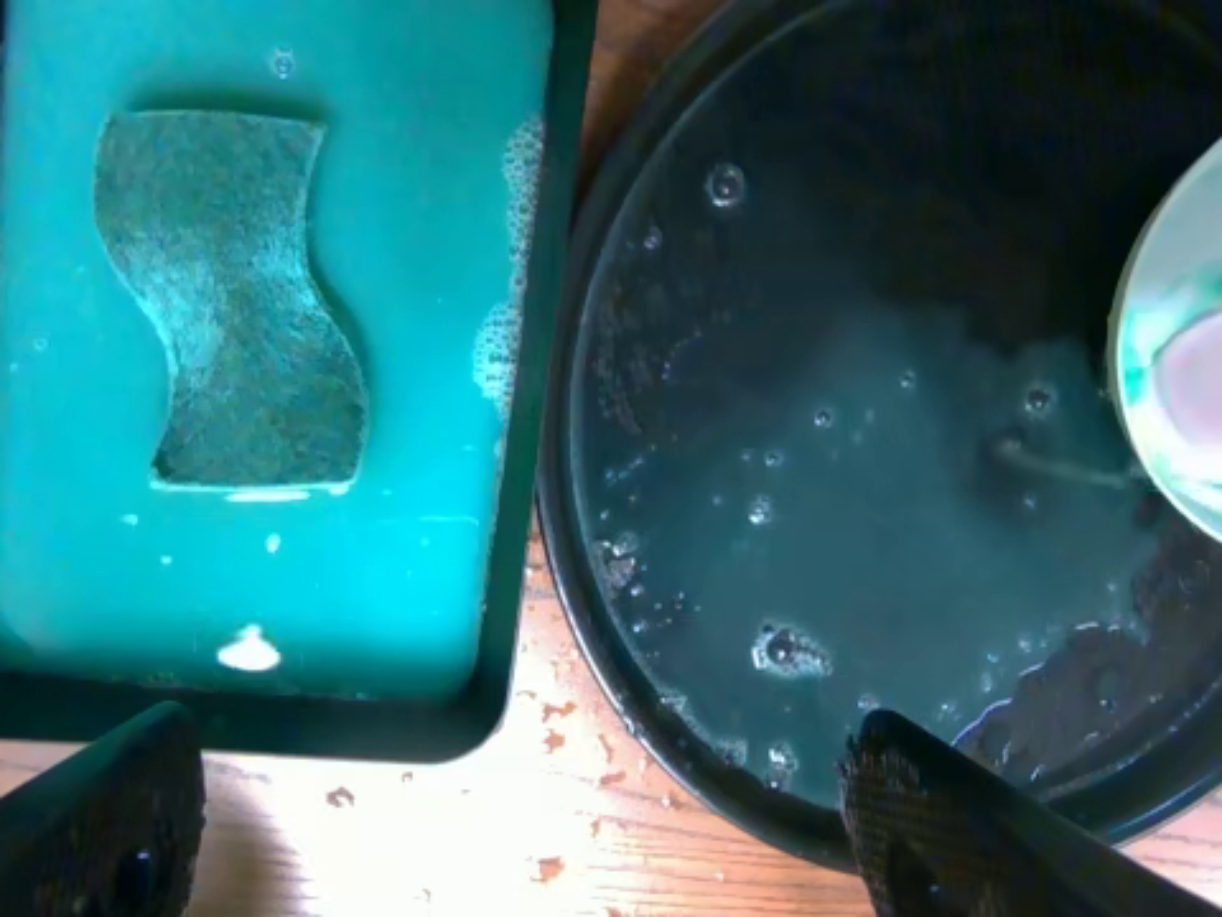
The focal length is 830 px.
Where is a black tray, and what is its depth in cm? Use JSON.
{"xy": [854, 510], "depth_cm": 31.5}
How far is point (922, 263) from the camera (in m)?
0.306
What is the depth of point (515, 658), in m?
0.295
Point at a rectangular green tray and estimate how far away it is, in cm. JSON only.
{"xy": [418, 383], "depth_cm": 28.3}
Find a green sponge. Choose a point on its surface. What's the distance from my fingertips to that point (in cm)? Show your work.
Where the fingertips would meet: pixel (517, 752), depth ≈ 9.5 cm
Green sponge: pixel (235, 301), depth ≈ 26.1 cm
Ahead = object depth - fingertip depth = 26.1 - 9.5 = 16.6 cm
Right of the fingertips ≈ -9.1 cm
Down from the fingertips ≈ -8.4 cm
Total distance = √(ahead² + right² + down²) = √(16.6² + (-9.1)² + (-8.4)²) = 20.7 cm
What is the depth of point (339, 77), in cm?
26.7
